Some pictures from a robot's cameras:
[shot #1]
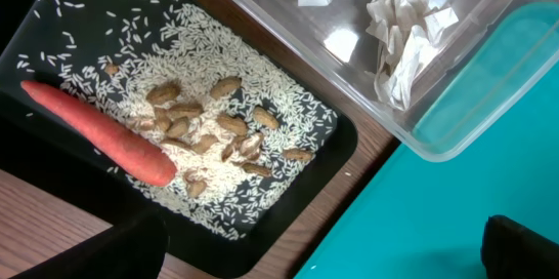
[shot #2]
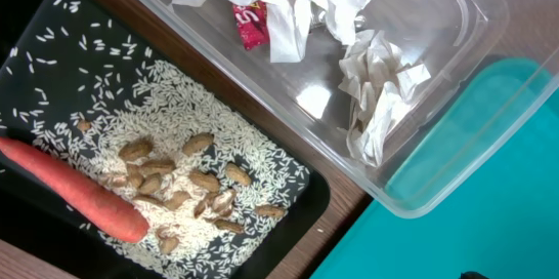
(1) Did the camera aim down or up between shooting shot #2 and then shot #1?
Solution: down
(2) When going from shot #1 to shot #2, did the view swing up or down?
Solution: up
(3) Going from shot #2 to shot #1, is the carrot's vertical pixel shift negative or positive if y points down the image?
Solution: negative
